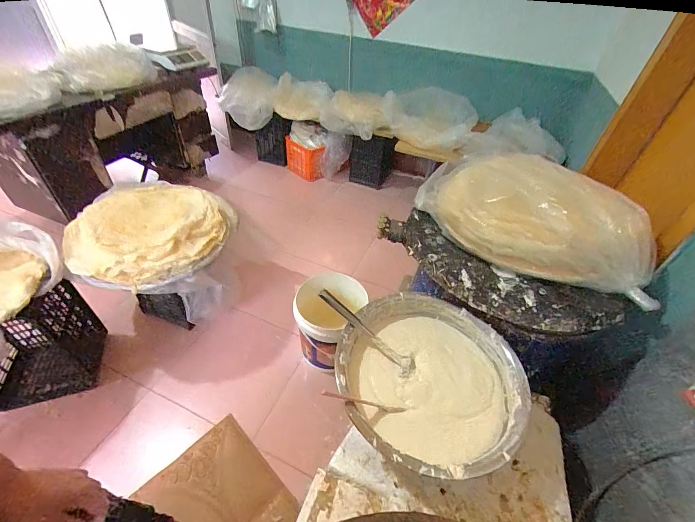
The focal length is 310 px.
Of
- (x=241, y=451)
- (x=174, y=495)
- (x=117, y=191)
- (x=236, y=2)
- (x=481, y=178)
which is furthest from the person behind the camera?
(x=236, y=2)

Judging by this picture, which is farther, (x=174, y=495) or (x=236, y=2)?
(x=236, y=2)

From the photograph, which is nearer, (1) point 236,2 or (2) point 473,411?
(2) point 473,411

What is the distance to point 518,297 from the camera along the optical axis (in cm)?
76.2

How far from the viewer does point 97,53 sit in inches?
66.19

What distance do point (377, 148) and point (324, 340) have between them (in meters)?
1.618

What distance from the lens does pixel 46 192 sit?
161.2 cm

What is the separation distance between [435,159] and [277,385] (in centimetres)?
166.1

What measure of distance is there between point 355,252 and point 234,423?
47.33 inches

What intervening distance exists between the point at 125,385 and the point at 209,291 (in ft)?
1.822

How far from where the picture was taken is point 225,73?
2400 millimetres

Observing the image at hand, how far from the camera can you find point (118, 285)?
108.3 cm

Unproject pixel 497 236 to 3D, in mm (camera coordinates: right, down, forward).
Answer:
(372, -61, 780)

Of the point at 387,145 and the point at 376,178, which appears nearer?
the point at 387,145

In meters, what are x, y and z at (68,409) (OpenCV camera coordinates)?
(-1.117, 0.594, 1.262)

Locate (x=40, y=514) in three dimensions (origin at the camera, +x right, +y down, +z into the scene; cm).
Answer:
(-39.6, 32.5, 40.6)

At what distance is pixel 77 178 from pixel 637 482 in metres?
2.494

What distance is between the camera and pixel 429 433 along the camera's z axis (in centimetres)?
66.3

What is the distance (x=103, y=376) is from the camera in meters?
1.312

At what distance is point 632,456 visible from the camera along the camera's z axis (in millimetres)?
718

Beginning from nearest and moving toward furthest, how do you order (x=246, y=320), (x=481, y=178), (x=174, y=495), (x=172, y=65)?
(x=481, y=178)
(x=174, y=495)
(x=246, y=320)
(x=172, y=65)

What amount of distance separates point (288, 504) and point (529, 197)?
1.184 metres

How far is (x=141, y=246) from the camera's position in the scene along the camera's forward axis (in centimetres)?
112.8
